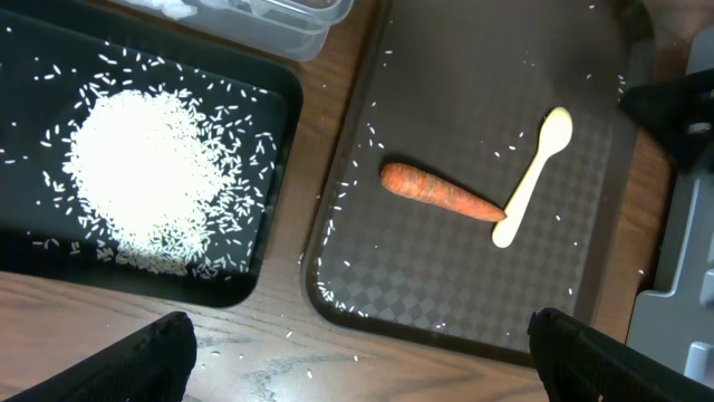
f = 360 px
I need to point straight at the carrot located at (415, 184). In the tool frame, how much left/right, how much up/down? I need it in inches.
1.9 in right; 2.0 in down

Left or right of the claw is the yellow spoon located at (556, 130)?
right

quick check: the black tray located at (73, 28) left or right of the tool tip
left

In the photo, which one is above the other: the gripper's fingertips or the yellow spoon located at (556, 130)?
the yellow spoon located at (556, 130)

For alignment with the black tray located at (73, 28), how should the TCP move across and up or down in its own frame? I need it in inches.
8.6 in left; 2.8 in up

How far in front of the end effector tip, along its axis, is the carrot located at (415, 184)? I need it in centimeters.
21.5 cm

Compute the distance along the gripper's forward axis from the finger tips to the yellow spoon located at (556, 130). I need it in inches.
11.6 in

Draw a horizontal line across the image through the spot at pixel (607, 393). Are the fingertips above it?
yes

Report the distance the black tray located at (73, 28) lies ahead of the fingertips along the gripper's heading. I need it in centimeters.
23.3 cm

